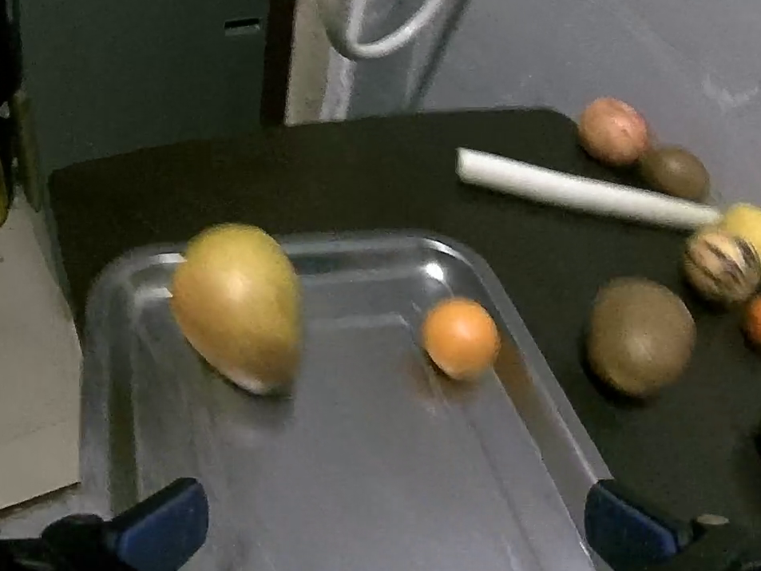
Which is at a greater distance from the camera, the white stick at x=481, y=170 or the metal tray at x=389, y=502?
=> The white stick
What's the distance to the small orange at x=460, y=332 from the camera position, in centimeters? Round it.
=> 26cm
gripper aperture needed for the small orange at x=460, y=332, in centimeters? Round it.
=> 3cm
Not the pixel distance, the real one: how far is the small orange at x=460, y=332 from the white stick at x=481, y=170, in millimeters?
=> 172mm
